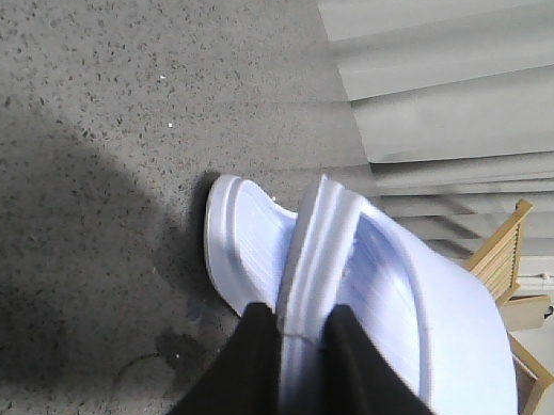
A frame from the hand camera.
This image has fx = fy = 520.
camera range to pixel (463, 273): 17.4 cm
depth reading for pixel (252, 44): 43.7 cm
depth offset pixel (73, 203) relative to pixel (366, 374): 15.2 cm
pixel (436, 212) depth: 114.5 cm
